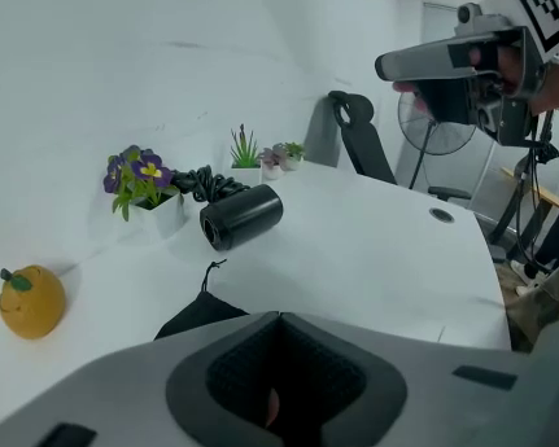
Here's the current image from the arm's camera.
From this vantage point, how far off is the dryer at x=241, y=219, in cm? 27.2 centimeters
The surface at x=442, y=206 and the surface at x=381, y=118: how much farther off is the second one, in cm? 137.5 centimeters
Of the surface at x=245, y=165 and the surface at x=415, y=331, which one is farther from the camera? The surface at x=245, y=165
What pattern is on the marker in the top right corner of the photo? Black and white squares
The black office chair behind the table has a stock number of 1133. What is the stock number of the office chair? 1133
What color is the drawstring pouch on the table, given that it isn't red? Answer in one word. Black
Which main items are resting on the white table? Potted plants, orange fruit, black cylinder with cord, black pouch
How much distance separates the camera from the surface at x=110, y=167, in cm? 22.1 centimeters
